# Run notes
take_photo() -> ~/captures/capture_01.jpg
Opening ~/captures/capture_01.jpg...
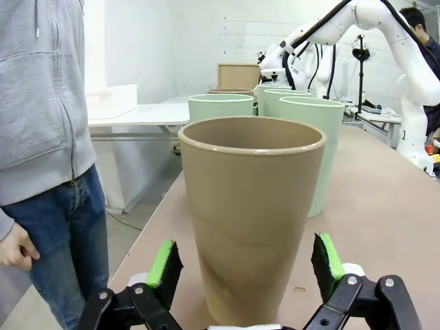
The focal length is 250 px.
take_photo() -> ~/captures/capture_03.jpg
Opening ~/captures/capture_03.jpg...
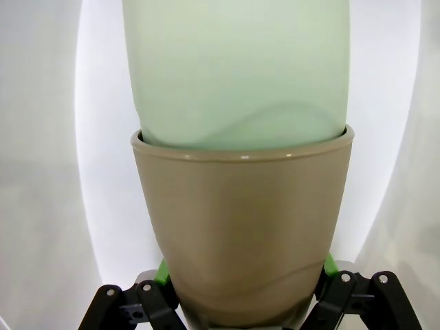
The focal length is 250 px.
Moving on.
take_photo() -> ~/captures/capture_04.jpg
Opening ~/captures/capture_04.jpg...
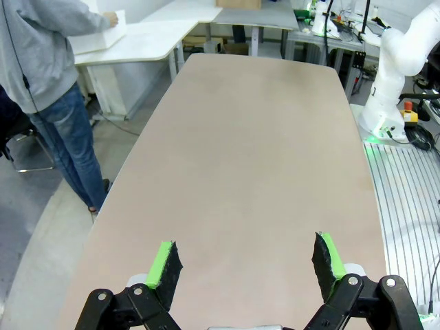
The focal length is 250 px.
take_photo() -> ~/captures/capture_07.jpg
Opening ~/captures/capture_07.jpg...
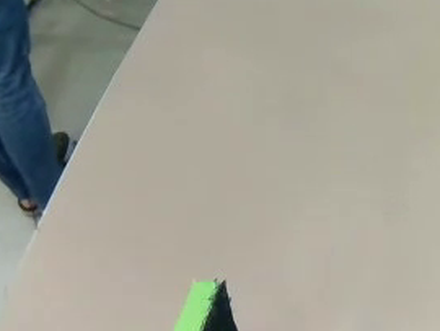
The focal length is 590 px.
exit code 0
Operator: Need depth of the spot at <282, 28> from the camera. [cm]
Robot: about 62.9 centimeters
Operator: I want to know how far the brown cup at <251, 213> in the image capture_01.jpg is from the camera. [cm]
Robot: about 12.1 centimeters
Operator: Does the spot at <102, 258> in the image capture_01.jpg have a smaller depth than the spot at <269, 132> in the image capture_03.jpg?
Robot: no
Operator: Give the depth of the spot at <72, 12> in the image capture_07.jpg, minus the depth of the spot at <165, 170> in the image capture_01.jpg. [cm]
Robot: -69.4 centimeters
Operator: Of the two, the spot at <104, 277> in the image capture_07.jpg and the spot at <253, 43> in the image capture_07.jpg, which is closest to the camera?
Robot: the spot at <104, 277> in the image capture_07.jpg
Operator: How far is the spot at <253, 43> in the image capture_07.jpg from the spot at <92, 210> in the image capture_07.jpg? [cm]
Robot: about 24.7 centimeters
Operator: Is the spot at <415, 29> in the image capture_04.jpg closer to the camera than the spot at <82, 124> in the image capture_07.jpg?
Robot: yes
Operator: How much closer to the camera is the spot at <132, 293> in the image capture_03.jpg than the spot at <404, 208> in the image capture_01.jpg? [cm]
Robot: 24.9 centimeters
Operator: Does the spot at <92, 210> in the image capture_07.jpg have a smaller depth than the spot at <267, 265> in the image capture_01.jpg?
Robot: no
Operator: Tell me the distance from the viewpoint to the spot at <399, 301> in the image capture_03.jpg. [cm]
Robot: about 6.7 centimeters
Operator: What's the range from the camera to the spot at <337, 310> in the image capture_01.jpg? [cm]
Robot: about 6.8 centimeters
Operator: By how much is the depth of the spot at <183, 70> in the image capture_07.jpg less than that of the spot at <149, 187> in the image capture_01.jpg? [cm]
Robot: 191.6 centimeters
